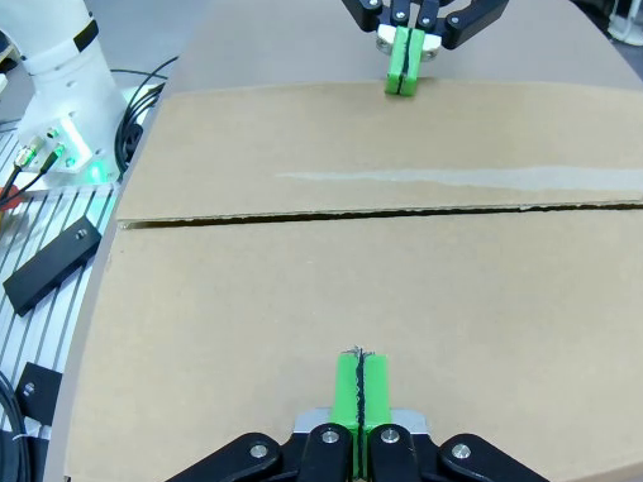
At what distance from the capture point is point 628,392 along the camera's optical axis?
0.141 metres

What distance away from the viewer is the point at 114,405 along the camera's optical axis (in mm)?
154

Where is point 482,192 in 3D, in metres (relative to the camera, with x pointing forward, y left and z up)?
(0.211, -0.078, 0.024)

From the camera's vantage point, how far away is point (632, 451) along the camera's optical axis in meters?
0.129

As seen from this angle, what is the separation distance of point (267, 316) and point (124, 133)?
54.3 cm

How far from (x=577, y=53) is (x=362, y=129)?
1.435 ft

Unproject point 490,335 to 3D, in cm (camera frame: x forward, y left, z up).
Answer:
(16.2, -6.4, -3.6)

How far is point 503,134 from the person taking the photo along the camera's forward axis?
0.239 meters

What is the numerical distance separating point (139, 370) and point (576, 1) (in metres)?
3.115

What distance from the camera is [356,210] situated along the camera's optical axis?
209 millimetres

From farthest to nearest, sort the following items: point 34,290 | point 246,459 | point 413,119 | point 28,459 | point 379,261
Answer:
1. point 34,290
2. point 28,459
3. point 413,119
4. point 379,261
5. point 246,459

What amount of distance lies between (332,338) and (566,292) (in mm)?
99

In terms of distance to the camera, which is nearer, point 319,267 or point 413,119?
point 319,267

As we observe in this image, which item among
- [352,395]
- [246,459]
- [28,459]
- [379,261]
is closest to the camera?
[246,459]

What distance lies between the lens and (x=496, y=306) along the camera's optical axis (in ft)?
0.558

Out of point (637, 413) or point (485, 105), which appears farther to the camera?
point (485, 105)

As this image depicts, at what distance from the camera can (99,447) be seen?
5.63 inches

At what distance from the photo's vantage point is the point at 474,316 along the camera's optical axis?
168mm

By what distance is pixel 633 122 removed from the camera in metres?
0.247

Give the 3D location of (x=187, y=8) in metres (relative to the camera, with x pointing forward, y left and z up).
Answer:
(2.524, 0.837, 1.449)

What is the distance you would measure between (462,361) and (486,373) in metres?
0.010

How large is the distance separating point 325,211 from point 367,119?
7.4 centimetres

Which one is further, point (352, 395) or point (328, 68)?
point (328, 68)
